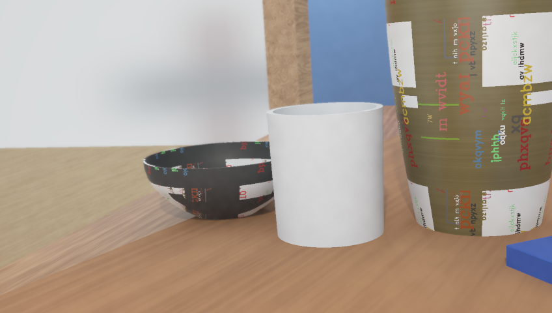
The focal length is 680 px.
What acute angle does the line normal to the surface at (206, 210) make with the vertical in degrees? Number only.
39
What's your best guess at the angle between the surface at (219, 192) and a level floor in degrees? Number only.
61
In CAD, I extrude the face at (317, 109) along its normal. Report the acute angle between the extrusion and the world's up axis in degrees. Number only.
88
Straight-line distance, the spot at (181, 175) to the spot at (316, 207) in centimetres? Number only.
8.1
